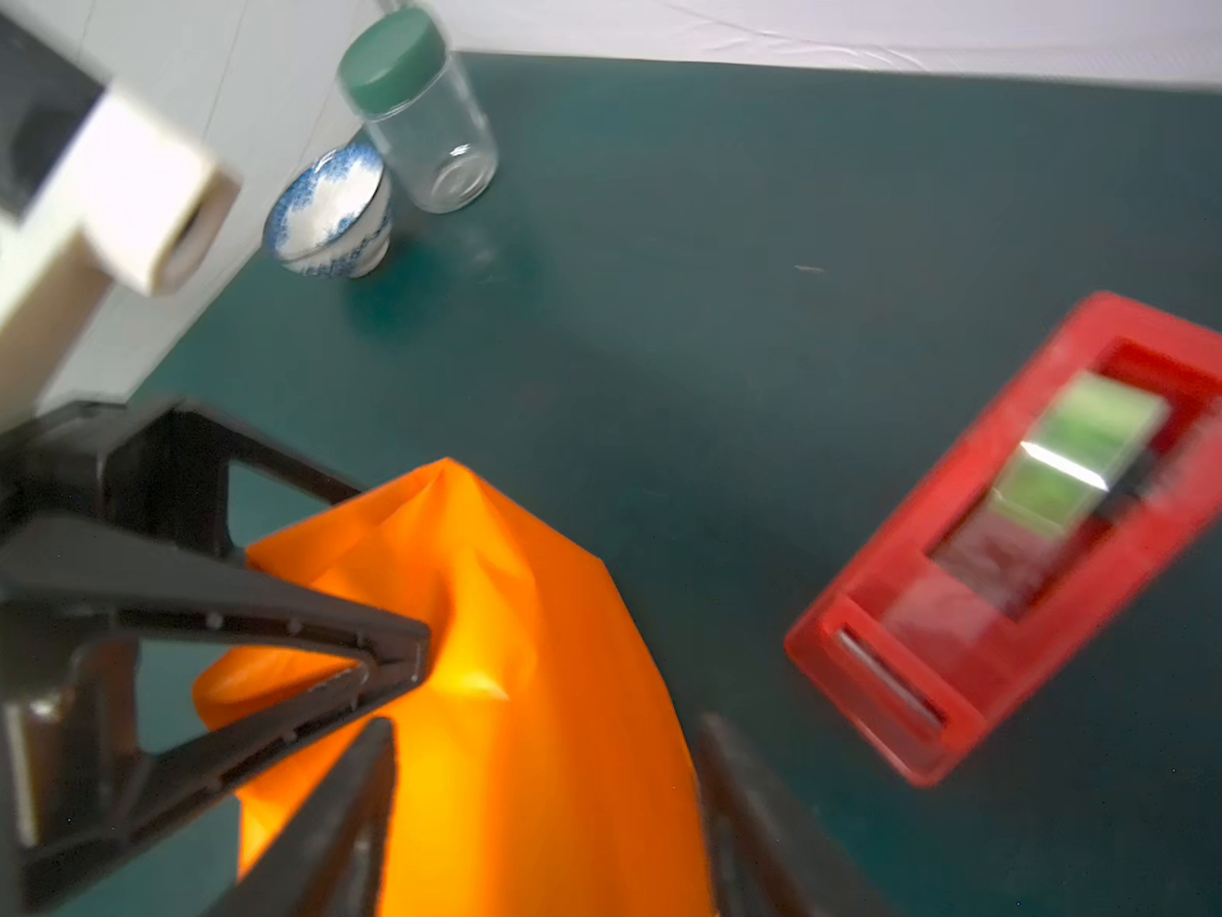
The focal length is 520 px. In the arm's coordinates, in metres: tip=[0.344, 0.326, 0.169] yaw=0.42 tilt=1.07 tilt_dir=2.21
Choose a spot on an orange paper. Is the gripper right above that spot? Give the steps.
Orange paper: pixel (544, 809)
Spot straight below the gripper: (599, 757)
Offset right in the image ≈ -0.009 m
Offset up in the image ≈ -0.010 m
Image right, in the arm's axes = (cos(yaw), sin(yaw)) = (cos(0.42), sin(0.42)) = (0.913, 0.408)
Image up, in the arm's axes = (-sin(yaw), cos(yaw)) = (-0.408, 0.913)
Move = offset right × image right + offset up × image up = -0.009 × (0.913, 0.408) + (-0.010) × (-0.408, 0.913) = (-0.004, -0.013) m
Target = tip + move = (0.344, 0.326) + (-0.004, -0.013) = (0.340, 0.313) m
Length of the move = √((-0.004)² + (-0.013)²) = 0.014 m
Lined up (within 0.02 m)? 0.014 < 0.02, so yes
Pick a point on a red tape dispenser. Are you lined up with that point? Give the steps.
Red tape dispenser: pixel (1104, 458)
Spot straight below the gripper: (599, 757)
Offset right in the image ≈ 0.143 m
Offset up in the image ≈ 0.067 m
Image right, in the arm's axes = (cos(yaw), sin(yaw)) = (cos(0.42), sin(0.42)) = (0.913, 0.408)
Image up, in the arm's axes = (-sin(yaw), cos(yaw)) = (-0.408, 0.913)
Move = offset right × image right + offset up × image up = 0.143 × (0.913, 0.408) + 0.067 × (-0.408, 0.913) = (0.103, 0.120) m
Target = tip + move = (0.344, 0.326) + (0.103, 0.120) = (0.447, 0.446) m
Length of the move = √(0.103² + 0.120²) = 0.158 m
Lined up (within 0.02 m)? 0.158 ≥ 0.02, so no
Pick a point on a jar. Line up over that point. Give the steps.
Jar: pixel (405, 82)
Spot straight below the gripper: (599, 757)
Offset right in the image ≈ -0.113 m
Offset up in the image ≈ 0.383 m
Image right, in the arm's axes = (cos(yaw), sin(yaw)) = (cos(0.42), sin(0.42)) = (0.913, 0.408)
Image up, in the arm's axes = (-sin(yaw), cos(yaw)) = (-0.408, 0.913)
Move = offset right × image right + offset up × image up = -0.113 × (0.913, 0.408) + 0.383 × (-0.408, 0.913) = (-0.259, 0.304) m
Target = tip + move = (0.344, 0.326) + (-0.259, 0.304) = (0.085, 0.630) m
Length of the move = √((-0.259)² + 0.304²) = 0.399 m
Lined up already (within 0.02 m)? 0.399 ≥ 0.02, so no
